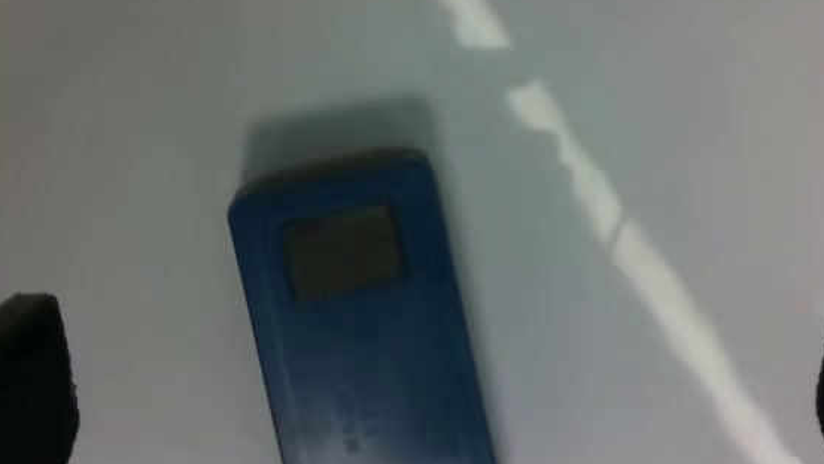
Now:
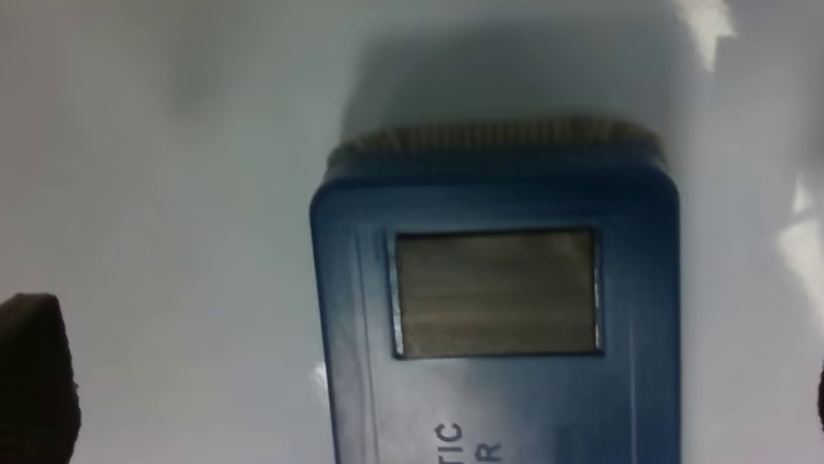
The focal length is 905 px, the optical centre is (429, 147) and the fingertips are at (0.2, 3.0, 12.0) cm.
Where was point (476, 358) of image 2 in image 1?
[338, 294]
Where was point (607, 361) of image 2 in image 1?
[409, 276]
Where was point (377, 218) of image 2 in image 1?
[270, 214]
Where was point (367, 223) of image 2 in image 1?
[264, 217]
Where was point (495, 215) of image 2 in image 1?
[336, 201]
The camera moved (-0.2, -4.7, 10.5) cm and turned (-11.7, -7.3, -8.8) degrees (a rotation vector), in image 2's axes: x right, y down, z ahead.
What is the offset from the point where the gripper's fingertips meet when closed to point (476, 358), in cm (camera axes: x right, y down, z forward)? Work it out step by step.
Same point in image 1: (338, 294)
Lens distortion: small
Without the rotation = (338, 294) rotated by (11.7, 7.3, 8.8) degrees = (447, 102)
Parallax in y = 102 - 358 = -256 px
Pixels from centre = 102 - 147 = -45 px
Depth = (focal length * move down - pixels from centre * move ahead) / parallax = (905 * (-4.7) - (-45) * 10.5) / (-256) = (-4253.5 - (-472.5)) / (-256) = -3781 / (-256) = 14.8 cm
Right of the camera = (x - centre x) * depth / focal length = (476 - 429) * 14.8 / 905 = 0.8 cm
Down from the camera = (y - centre y) * depth / focal length = (358 - 147) * 14.8 / 905 = 3.5 cm
From the fingertips = (right, down, depth) - fingertips = (0.8, 3.5, 14.8) - (0.2, 3.0, 12.0) = (0.6, 0.5, 2.8) cm
Between the fingers? no
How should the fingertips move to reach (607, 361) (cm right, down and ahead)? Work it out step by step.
Same point in image 1: (409, 276)
Lens distortion: small
Without the rotation = (409, 276) rotated by (11.7, 7.3, 8.8) degrees = (519, 95)
Parallax in y = 95 - 361 = -266 px
Pixels from centre = 95 - 147 = -52 px
Depth = (focal length * move down - pixels from centre * move ahead) / parallax = (905 * (-4.7) - (-52) * 10.5) / (-266) = (-4253.5 - (-546)) / (-266) = -3707.5 / (-266) = 13.9 cm
Right of the camera = (x - centre x) * depth / focal length = (607 - 429) * 13.9 / 905 = 2.7 cm
Down from the camera = (y - centre y) * depth / focal length = (361 - 147) * 13.9 / 905 = 3.3 cm
From the fingertips = (right, down, depth) - fingertips = (2.7, 3.3, 13.9) - (0.2, 3.0, 12.0) = (2.5, 0.3, 1.9) cm
Between the fingers? no
